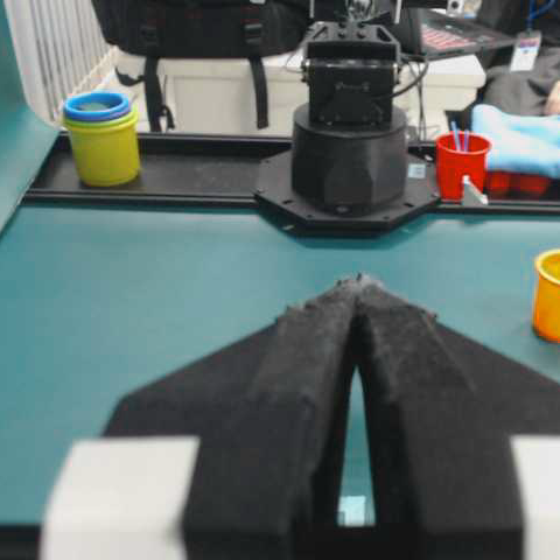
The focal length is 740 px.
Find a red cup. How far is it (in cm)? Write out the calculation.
Pixel: (463, 165)
Opposite edges: (436, 166), (485, 166)
Size in the image = 485 - 436 = 49 px
Physical size ≈ 5.4 cm
Distance = focal length × physical size / size in the image = 740 × 5.4 / 49 = 81.6 cm
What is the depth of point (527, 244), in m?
0.772
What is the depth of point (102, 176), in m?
0.861
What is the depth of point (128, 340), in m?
0.620
